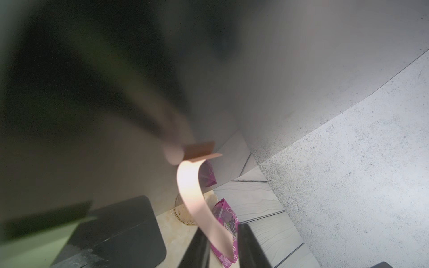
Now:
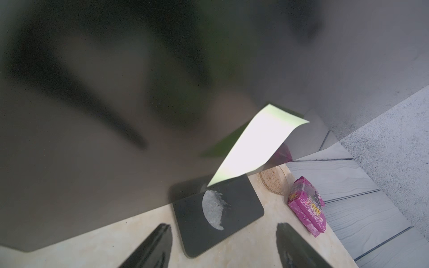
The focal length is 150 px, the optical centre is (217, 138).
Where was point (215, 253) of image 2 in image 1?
out of view
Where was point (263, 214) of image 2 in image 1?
[164, 258]
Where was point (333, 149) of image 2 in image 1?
[252, 172]
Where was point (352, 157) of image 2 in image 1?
[267, 180]
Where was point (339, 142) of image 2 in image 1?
[257, 165]
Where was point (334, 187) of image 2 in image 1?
[251, 208]
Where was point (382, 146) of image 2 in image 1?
[288, 172]
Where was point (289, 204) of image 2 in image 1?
hidden
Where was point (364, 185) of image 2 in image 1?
[274, 206]
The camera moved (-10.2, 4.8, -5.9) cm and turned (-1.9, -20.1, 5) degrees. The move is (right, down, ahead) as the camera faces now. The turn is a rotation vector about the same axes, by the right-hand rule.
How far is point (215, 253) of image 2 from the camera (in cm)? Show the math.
In image 1: out of view, so can't triangulate
Depth by eye ≈ 30.7 cm
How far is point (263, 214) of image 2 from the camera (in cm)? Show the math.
In image 1: (164, 258)
Lens distortion: small, but non-square pixels can throw off triangulation
Depth by eye ≈ 42.2 cm
